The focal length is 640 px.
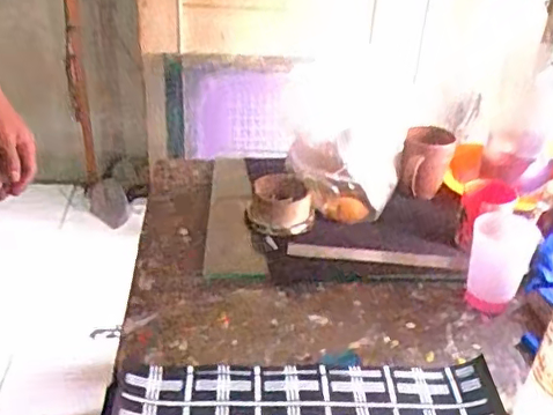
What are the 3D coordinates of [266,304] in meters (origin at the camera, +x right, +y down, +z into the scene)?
(-0.012, 0.119, 0.776)

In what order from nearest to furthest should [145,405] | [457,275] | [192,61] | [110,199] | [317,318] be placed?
[145,405] → [317,318] → [457,275] → [192,61] → [110,199]

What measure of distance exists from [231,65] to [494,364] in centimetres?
141.9

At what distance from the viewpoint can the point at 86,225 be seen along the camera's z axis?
202.0cm

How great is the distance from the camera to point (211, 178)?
1.047 metres

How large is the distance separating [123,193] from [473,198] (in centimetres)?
162.3

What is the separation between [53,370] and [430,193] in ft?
3.501

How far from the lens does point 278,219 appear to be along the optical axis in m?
0.918

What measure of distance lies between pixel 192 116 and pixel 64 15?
489 mm

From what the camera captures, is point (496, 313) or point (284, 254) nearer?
point (496, 313)

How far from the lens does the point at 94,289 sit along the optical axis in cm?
188.8

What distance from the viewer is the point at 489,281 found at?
796 mm

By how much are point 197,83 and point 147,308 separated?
54.56 inches

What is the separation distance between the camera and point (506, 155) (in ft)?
3.473

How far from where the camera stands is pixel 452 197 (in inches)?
39.70

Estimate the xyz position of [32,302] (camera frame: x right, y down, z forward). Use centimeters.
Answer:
(-66.6, 26.2, 177.4)

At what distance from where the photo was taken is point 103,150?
2.579m

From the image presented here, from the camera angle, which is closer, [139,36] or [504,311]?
[504,311]

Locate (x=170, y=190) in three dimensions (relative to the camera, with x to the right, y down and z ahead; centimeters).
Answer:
(-17.0, -2.6, 105.6)

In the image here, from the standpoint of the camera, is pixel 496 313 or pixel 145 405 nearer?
pixel 145 405

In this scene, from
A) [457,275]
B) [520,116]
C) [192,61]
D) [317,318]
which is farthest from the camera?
[192,61]

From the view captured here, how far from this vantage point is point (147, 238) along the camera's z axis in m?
0.925

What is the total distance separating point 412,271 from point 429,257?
50 millimetres
